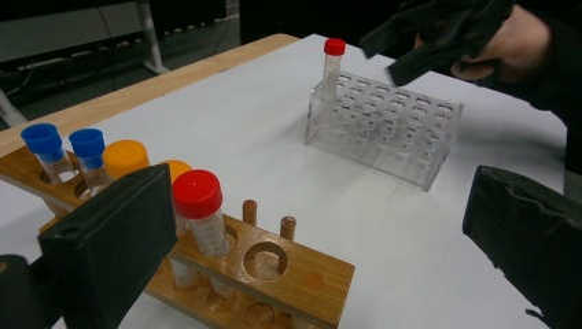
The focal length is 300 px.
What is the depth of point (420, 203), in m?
0.313
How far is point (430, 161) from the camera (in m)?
0.310
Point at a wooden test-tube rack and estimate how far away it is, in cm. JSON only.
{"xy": [290, 280], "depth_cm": 15.0}
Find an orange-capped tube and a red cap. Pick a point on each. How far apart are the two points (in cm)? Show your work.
Orange-capped tube: pixel (126, 159), depth ≈ 15.1 cm
Red cap: pixel (196, 184), depth ≈ 13.5 cm
Difference across the image ≈ 4.3 cm
Depth difference = 15.1 - 13.5 = 1.6 cm
Total distance = √(difference across the image² + depth difference²) = √(4.3² + 1.6²) = 4.6 cm
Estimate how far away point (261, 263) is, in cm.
19.0
